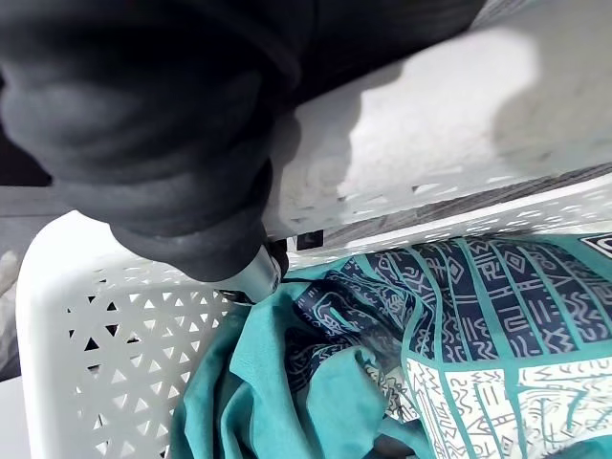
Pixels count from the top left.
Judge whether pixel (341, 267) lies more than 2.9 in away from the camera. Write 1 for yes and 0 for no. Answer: 1
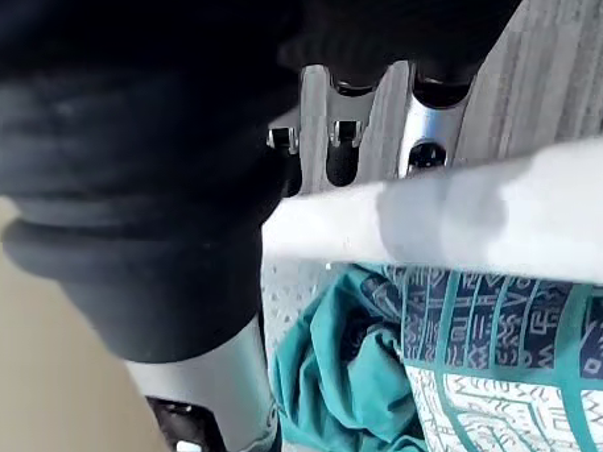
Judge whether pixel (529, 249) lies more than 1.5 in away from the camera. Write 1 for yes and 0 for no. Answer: 1
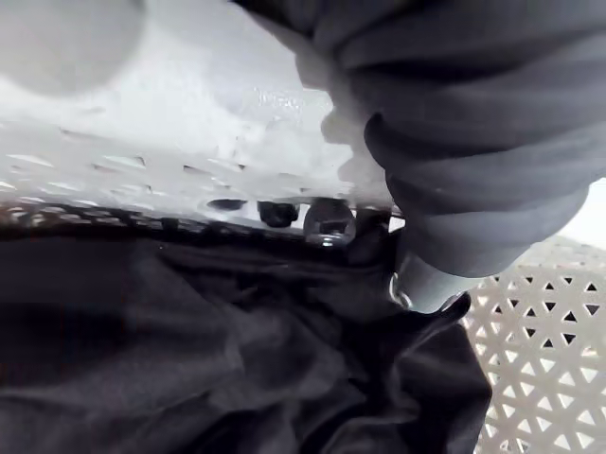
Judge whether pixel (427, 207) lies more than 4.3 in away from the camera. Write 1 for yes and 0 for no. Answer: 0
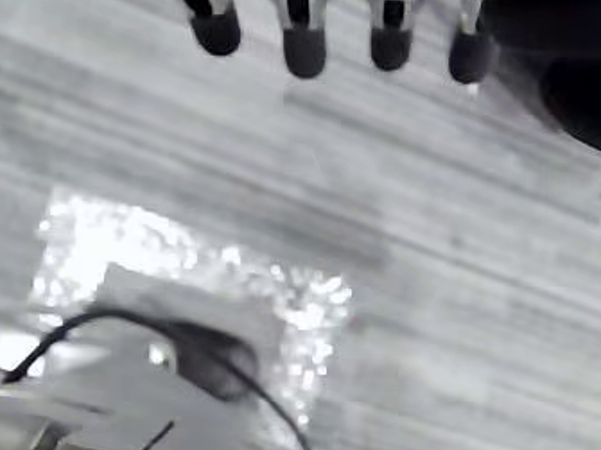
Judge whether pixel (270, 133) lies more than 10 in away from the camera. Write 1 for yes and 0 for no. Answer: 1
